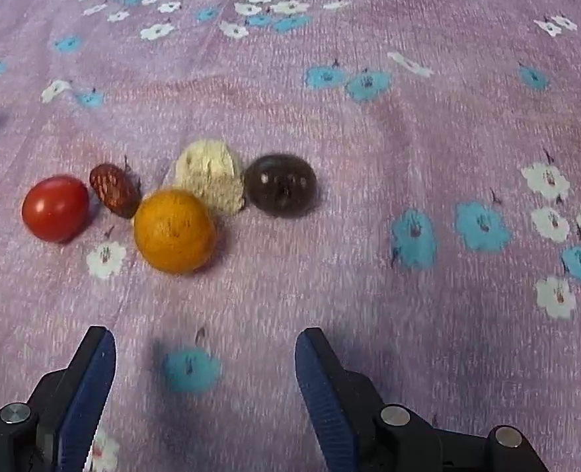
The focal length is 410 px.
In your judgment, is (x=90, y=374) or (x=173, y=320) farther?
(x=173, y=320)

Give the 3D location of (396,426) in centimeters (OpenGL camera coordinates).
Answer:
(2.4, -4.0, -7.8)

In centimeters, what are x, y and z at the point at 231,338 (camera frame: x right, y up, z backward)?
(-2.0, -3.6, -13.8)

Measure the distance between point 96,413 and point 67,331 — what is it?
0.063m

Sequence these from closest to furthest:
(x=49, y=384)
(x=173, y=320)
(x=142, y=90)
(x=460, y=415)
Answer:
1. (x=49, y=384)
2. (x=460, y=415)
3. (x=173, y=320)
4. (x=142, y=90)

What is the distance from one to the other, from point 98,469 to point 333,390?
0.291 ft

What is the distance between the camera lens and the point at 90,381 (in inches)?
3.52

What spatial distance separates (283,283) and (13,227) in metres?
0.141

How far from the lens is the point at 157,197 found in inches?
5.37

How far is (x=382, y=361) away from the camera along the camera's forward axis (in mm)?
130

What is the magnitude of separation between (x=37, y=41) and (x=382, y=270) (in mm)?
350

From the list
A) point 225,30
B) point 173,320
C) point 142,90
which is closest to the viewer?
point 173,320

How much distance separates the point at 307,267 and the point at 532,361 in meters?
0.095

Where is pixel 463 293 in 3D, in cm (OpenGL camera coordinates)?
(6.5, -2.1, -14.1)

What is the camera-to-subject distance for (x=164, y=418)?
0.123 meters

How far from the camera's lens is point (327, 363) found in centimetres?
10.1

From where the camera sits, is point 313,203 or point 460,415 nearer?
point 460,415

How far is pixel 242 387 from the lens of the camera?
0.128 meters

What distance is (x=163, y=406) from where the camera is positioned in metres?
0.125

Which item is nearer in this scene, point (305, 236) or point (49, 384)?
point (49, 384)

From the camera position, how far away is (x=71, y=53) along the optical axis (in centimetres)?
25.9

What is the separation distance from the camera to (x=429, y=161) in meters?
0.171

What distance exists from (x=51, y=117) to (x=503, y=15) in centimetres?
32.9
